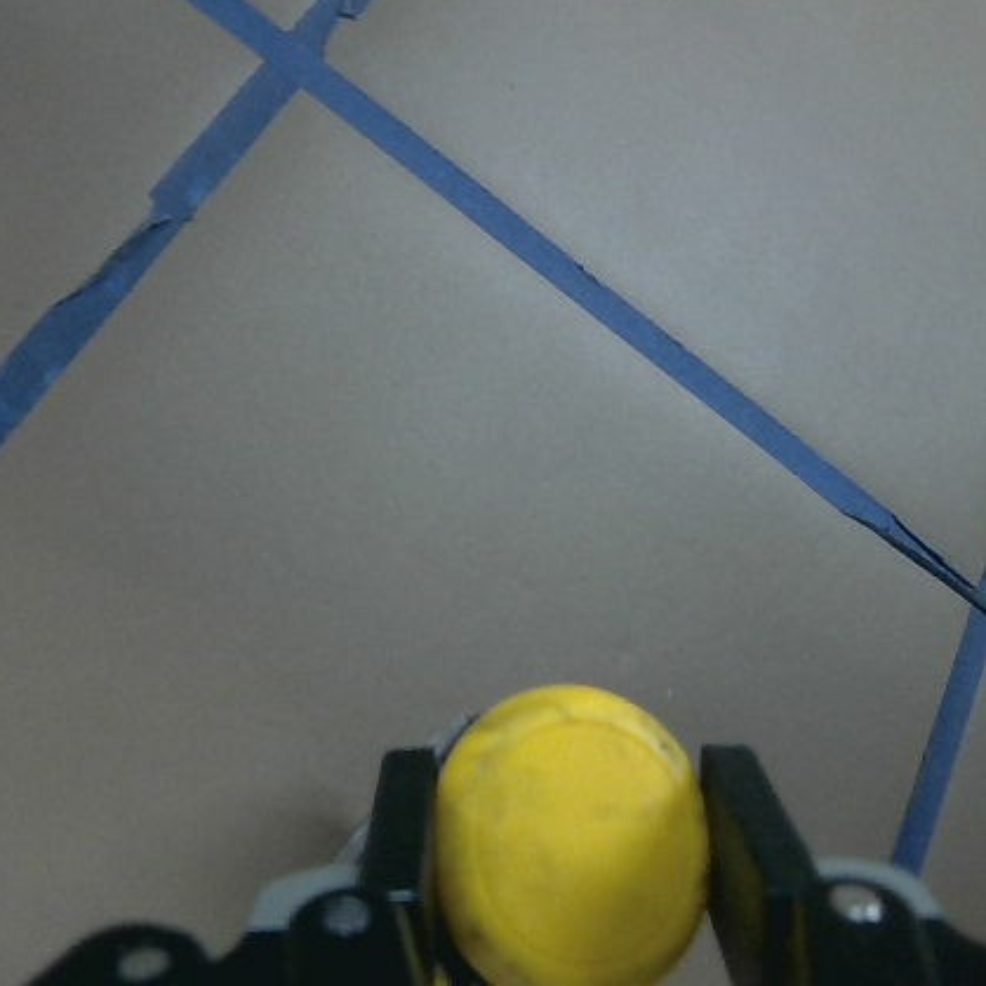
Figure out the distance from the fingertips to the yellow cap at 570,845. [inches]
Approximately 0.7 in.

